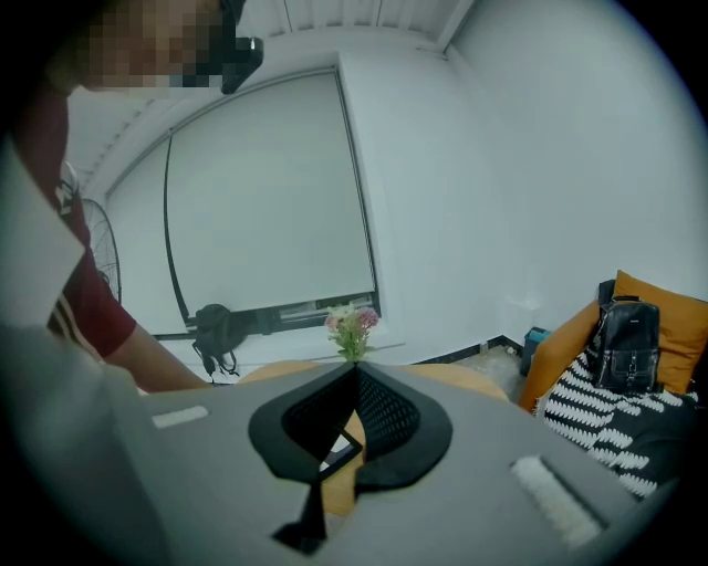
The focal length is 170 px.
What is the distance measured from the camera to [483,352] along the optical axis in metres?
1.063

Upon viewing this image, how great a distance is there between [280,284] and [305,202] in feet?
1.909

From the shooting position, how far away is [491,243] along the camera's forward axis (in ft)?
3.102

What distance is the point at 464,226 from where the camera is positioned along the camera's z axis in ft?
2.998

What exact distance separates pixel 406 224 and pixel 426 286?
384 millimetres

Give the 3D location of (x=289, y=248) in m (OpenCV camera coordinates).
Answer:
(-0.449, -0.222, 1.063)

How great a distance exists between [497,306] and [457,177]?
0.961 meters

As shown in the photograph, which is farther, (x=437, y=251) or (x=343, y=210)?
(x=343, y=210)

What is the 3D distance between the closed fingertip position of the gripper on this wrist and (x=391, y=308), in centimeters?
89.3

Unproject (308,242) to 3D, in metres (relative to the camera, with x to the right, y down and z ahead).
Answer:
(-0.319, -0.256, 1.065)

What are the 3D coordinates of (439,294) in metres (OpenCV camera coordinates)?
(0.519, 0.083, 0.977)

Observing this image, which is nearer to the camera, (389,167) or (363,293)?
(389,167)

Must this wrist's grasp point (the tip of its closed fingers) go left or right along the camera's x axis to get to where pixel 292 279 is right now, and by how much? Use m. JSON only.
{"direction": "left", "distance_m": 0.429}

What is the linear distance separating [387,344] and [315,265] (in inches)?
27.22

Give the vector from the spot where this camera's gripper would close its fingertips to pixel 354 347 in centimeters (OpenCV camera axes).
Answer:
(0.2, 12.3, 31.9)

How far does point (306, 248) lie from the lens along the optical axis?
3.514 feet

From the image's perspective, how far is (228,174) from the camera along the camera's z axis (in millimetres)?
937

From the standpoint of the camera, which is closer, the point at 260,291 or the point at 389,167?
the point at 389,167

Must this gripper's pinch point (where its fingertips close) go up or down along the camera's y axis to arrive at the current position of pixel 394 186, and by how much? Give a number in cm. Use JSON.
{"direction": "up", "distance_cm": 58.7}

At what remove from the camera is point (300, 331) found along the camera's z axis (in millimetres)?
1205

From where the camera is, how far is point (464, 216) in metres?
0.903

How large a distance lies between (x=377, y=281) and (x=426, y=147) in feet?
3.005

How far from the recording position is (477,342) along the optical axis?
1069 mm

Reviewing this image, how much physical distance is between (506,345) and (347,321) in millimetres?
1433

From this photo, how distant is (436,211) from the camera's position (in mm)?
890
